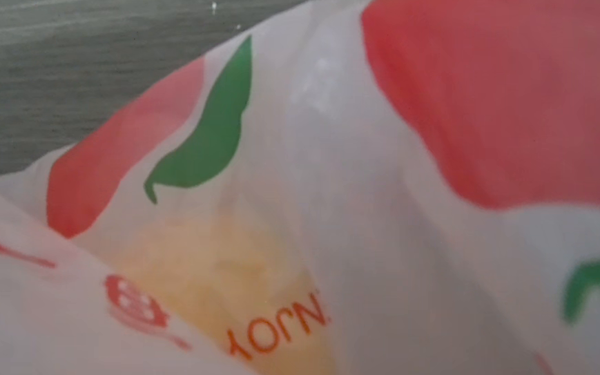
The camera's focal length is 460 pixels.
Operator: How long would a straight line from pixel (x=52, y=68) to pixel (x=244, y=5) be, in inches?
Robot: 3.1 in
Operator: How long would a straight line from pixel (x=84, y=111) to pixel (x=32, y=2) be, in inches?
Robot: 2.2 in
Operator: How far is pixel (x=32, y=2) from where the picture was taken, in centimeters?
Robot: 17.4 cm
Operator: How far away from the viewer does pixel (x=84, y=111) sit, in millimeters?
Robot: 164 mm
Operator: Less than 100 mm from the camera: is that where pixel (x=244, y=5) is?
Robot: no
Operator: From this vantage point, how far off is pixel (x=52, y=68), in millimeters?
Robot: 168 mm
